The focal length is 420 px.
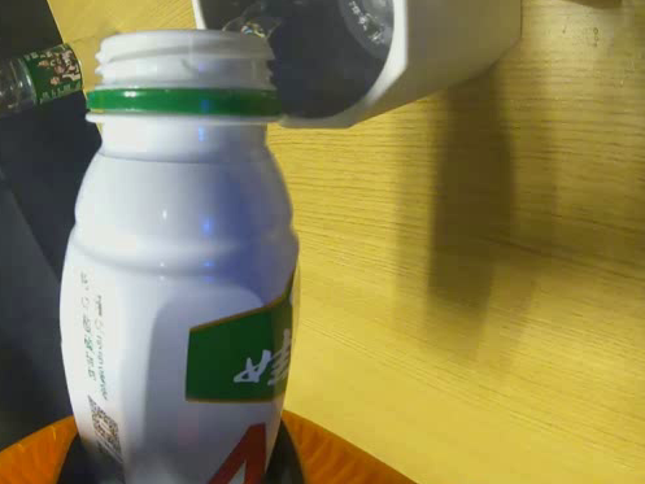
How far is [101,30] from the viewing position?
0.39 meters

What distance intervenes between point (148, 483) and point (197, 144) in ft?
0.31

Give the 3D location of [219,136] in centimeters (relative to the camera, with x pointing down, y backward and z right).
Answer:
(-2.2, -7.2, -1.7)

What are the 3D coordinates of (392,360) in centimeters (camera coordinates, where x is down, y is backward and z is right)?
(11.6, -36.0, 6.7)

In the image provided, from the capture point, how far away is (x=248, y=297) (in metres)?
0.08

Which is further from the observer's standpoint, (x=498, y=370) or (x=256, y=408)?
(x=498, y=370)

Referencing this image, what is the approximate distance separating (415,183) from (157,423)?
0.21 meters

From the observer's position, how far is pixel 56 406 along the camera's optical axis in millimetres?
665

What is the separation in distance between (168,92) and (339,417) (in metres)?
0.52

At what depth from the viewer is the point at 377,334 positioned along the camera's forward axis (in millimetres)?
358

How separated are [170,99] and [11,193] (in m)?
0.71

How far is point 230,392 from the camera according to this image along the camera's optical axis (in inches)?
3.25

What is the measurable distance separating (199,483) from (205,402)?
34mm

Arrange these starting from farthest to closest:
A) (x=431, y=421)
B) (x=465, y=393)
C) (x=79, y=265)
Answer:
(x=431, y=421), (x=465, y=393), (x=79, y=265)

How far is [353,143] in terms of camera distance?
0.869 feet

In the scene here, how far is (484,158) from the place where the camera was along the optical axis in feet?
0.69

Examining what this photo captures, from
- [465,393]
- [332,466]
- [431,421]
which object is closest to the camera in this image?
[332,466]

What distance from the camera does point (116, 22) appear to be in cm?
35.7

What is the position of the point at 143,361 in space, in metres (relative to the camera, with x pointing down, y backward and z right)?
(0.027, -0.073, -0.033)

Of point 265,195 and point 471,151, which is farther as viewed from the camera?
point 471,151

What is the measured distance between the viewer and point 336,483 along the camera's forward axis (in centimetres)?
9.7

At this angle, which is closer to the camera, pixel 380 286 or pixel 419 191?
pixel 419 191

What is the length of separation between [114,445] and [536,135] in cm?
21.7
